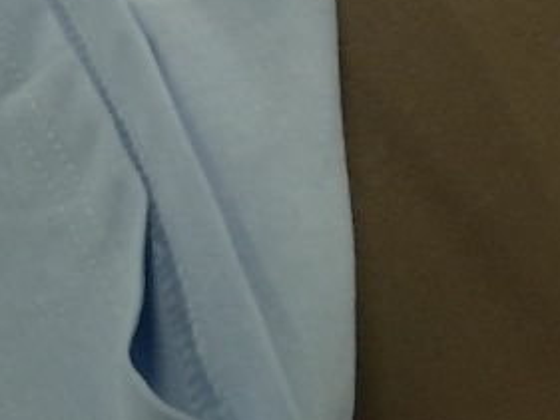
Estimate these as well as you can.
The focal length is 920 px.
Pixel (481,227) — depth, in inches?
7.6 in

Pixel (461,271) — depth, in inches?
7.6 in

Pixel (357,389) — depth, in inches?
7.4 in

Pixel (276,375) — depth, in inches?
7.0 in

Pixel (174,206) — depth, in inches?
7.3 in

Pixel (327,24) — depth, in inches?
7.6 in

